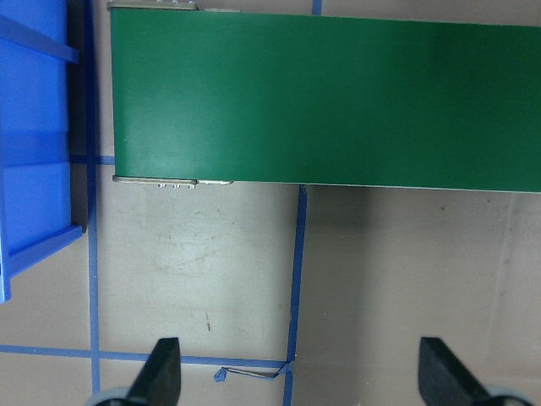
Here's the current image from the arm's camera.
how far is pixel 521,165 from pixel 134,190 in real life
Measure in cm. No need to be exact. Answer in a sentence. The distance from pixel 134,190 to pixel 521,165 is 40 cm.
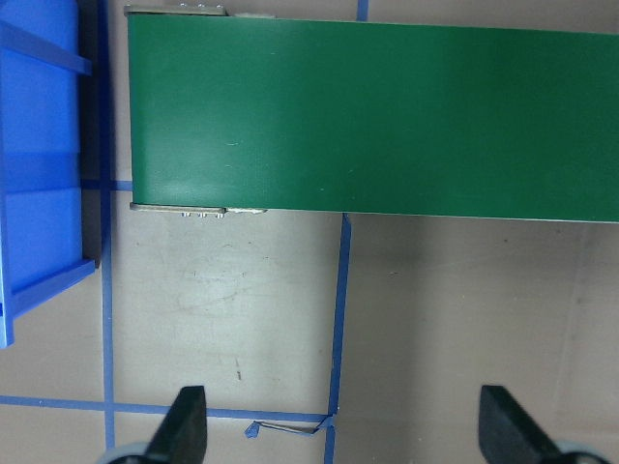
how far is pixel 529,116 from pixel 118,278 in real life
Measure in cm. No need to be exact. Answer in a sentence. The distance from pixel 118,278 to pixel 529,116 is 41 cm.
